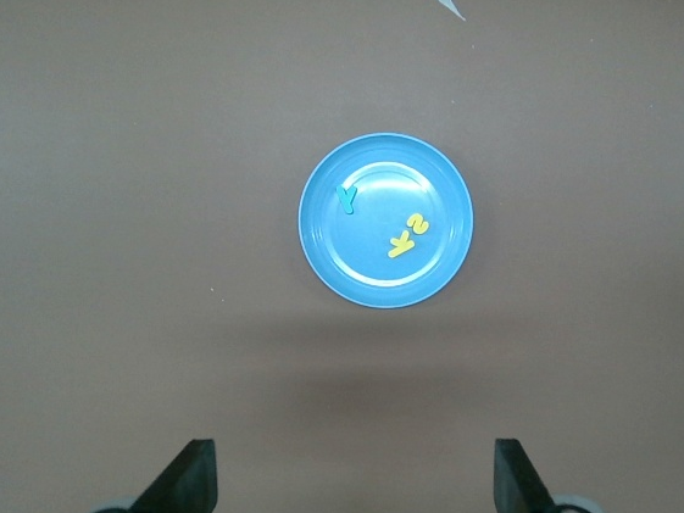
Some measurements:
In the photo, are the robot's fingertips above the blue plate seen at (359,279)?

no

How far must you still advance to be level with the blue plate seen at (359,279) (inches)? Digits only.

15.5

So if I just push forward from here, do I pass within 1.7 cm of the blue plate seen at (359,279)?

no

